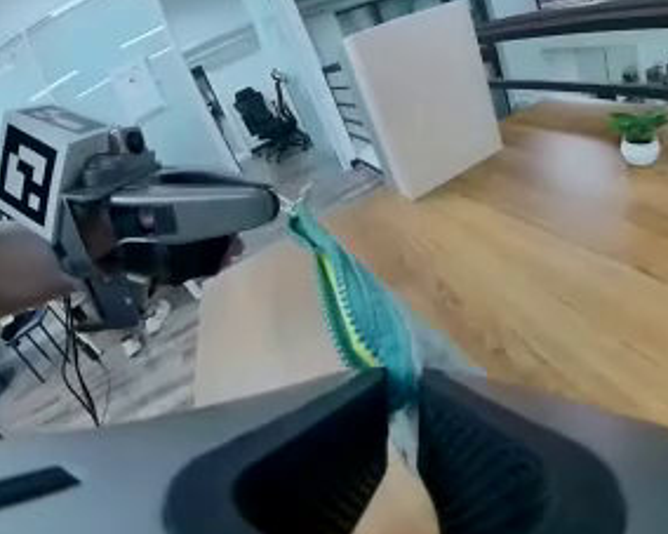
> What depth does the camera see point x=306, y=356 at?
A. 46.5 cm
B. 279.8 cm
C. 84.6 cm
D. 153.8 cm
A. 46.5 cm
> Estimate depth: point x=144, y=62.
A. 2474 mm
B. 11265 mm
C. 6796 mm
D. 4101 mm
A. 2474 mm
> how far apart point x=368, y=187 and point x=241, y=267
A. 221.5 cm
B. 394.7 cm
A. 221.5 cm
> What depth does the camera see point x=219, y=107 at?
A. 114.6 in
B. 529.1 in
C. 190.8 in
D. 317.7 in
C. 190.8 in
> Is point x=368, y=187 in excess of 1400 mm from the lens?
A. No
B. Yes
B. Yes
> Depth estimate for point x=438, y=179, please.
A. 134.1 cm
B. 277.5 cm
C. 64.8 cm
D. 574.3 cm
C. 64.8 cm
